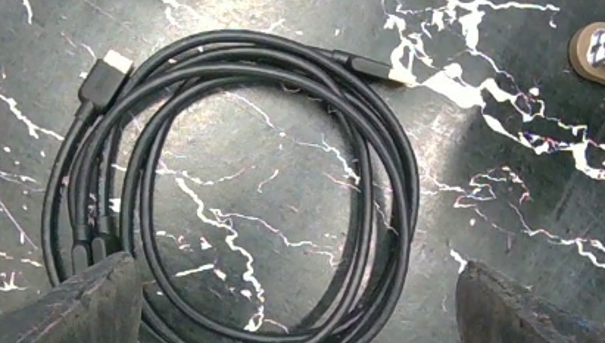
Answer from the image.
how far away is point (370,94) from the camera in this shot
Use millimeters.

From where the picture was taken, point (370,94) is about 288 millimetres away.

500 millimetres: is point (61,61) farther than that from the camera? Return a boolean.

False

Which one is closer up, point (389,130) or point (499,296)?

Of point (389,130) and point (499,296), the shallower in depth is point (499,296).

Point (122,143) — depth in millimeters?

From the lens, point (122,143) is about 284 millimetres away.

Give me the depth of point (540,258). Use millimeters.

Point (540,258) lies at roughly 314 millimetres from the camera.

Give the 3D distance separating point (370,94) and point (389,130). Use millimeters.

The 3D distance between point (370,94) and point (389,130) comes to 19 millimetres.

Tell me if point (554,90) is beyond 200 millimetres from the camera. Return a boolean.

True

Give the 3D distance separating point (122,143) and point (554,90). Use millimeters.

The distance separating point (122,143) and point (554,90) is roughly 210 millimetres.

